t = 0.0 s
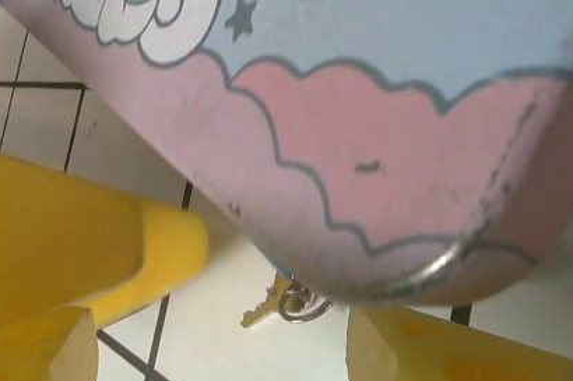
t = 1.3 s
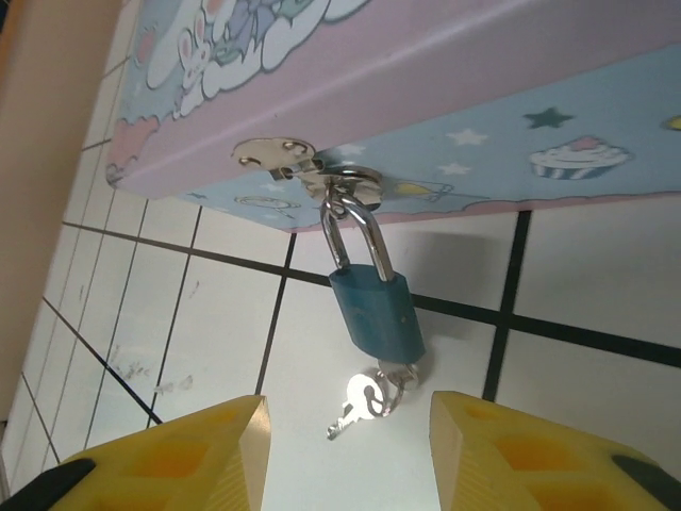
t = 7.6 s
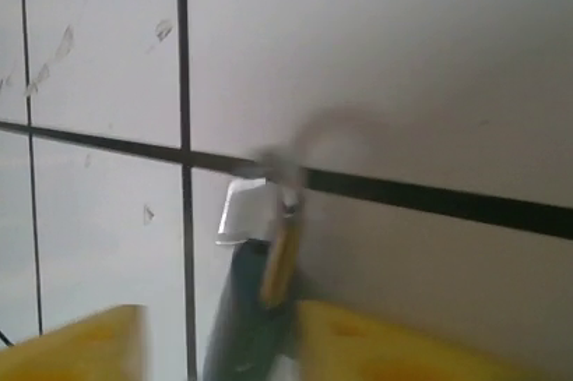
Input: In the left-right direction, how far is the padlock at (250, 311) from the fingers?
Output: 0.2 in right
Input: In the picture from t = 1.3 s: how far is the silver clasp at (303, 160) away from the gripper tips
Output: 2.2 in
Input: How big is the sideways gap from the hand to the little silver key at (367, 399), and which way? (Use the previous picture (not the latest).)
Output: 0.3 in right
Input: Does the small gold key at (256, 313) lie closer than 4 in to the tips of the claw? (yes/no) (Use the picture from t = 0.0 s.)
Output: Yes
